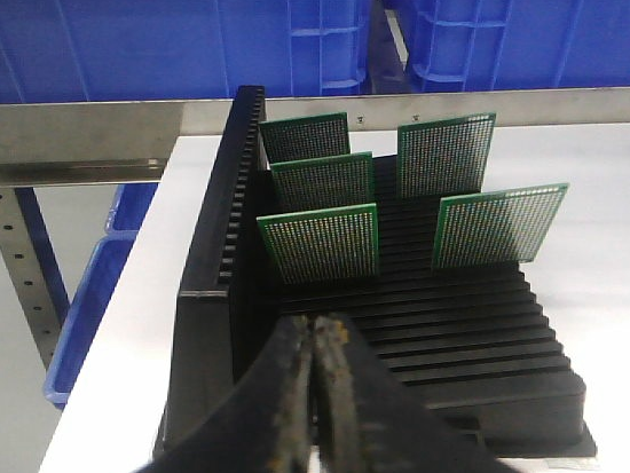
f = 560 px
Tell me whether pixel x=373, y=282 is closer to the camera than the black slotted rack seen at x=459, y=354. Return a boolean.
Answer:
false
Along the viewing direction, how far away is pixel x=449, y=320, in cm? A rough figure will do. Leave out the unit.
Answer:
30
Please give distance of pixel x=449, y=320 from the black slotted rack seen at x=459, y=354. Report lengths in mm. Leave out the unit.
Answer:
24
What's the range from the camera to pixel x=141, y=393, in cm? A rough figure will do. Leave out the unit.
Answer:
30
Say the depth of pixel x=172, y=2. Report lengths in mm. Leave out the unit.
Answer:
501
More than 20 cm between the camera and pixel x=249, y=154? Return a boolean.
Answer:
true
